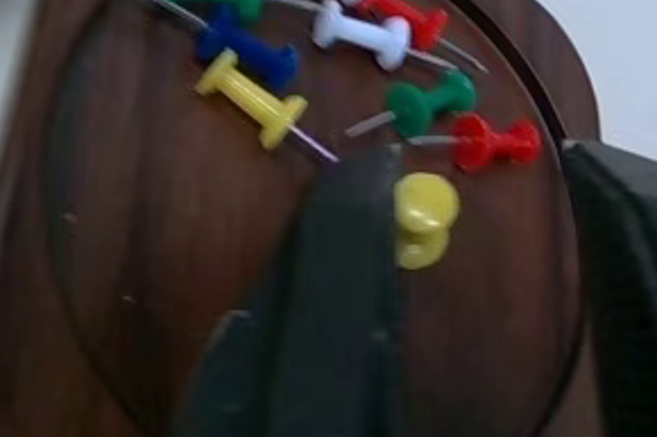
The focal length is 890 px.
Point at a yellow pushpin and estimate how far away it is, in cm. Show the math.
Location: (427, 213)
Edges: (427, 173), (427, 268)
Size in pixels = 268 - 173 = 95 px
Physical size ≈ 1.4 cm
Distance = focal length × physical size / size in pixels = 890 × 1.4 / 95 = 13.1 cm
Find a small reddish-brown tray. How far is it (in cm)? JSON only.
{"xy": [143, 306], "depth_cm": 10.5}
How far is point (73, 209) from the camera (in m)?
0.105
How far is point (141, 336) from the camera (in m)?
0.104
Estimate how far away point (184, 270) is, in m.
0.110
